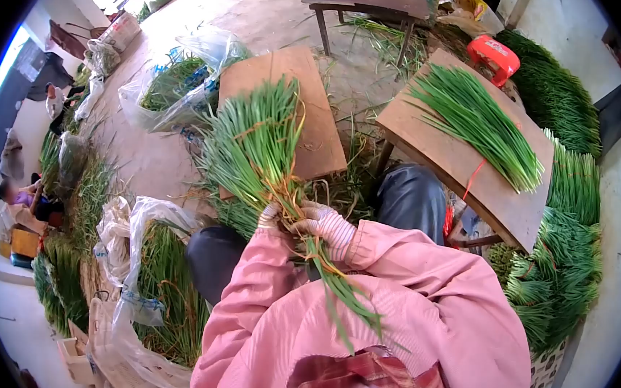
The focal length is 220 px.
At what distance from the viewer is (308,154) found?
1.897 feet

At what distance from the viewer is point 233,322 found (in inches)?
11.99

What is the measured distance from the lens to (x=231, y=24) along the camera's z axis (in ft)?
4.884

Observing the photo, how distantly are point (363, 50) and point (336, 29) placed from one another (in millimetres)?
293

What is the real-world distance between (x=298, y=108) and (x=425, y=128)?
1.156ft

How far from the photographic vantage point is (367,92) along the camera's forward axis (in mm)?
1033

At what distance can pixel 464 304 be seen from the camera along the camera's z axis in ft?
0.683

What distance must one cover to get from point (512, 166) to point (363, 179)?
1.934ft

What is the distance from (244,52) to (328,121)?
528mm

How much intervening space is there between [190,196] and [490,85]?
1.374 metres

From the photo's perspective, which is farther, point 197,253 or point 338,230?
point 197,253

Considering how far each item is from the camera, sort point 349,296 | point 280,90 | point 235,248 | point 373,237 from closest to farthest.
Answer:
point 349,296 → point 373,237 → point 235,248 → point 280,90

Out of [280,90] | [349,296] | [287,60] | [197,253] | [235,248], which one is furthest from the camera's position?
[287,60]

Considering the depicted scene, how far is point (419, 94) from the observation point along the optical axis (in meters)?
0.533

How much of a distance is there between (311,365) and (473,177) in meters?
0.551

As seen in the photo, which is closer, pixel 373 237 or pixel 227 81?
pixel 373 237

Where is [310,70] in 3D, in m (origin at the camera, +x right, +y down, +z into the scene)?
(-0.002, -0.416, 0.668)

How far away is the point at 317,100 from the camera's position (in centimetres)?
61.9

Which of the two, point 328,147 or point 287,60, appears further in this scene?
point 287,60

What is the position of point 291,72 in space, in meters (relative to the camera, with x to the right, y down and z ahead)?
(-0.065, -0.416, 0.680)

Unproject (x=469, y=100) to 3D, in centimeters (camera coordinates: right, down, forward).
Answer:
(44.0, -26.5, 46.3)

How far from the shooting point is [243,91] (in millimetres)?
639

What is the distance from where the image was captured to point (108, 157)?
1.322 meters
